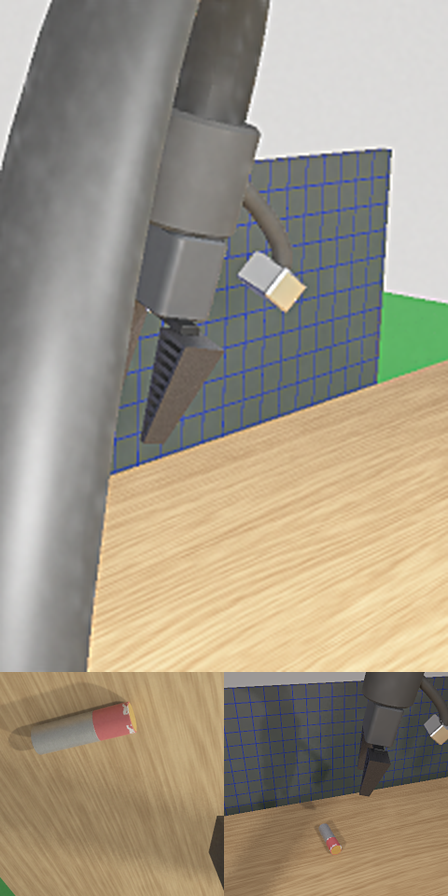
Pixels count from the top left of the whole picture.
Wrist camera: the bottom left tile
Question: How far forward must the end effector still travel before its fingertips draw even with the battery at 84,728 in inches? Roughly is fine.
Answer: Something like 5 inches.

